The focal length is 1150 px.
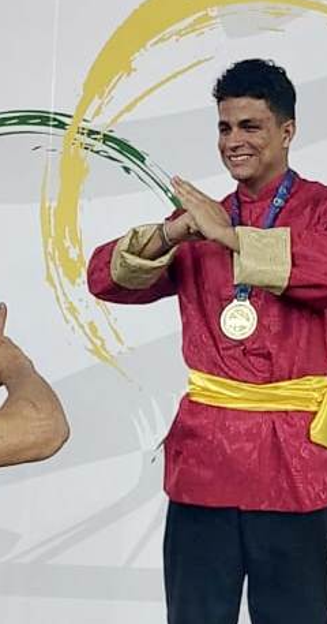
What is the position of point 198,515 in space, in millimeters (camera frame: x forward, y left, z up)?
(2135, -65, -380)

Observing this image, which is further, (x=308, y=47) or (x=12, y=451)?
(x=308, y=47)

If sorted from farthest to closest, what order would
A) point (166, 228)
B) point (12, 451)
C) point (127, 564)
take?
point (127, 564), point (166, 228), point (12, 451)

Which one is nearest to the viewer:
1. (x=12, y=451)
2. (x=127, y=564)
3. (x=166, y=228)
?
(x=12, y=451)

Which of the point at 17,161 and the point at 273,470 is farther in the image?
the point at 17,161

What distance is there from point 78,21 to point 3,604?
1.64m

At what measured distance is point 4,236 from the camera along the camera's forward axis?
3.26m

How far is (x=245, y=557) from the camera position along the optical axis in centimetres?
213

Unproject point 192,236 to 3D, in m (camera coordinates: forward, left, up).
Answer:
(2.03, -0.05, 0.13)

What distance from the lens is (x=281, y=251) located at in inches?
78.0

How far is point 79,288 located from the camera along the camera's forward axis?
3.26 m

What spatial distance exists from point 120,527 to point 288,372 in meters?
1.26

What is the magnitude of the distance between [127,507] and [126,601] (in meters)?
0.26

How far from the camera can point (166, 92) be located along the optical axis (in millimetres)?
3250

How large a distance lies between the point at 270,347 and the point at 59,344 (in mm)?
1232

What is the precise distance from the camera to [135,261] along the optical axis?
2.08 m

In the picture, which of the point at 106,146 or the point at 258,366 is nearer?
the point at 258,366

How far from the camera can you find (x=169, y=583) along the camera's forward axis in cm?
218

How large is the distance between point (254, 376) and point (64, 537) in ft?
4.25

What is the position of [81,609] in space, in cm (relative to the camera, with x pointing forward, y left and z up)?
(319, 23, -83)

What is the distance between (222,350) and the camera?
214cm

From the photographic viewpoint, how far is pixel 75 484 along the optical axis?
3230mm

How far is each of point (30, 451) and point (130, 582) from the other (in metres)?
1.86
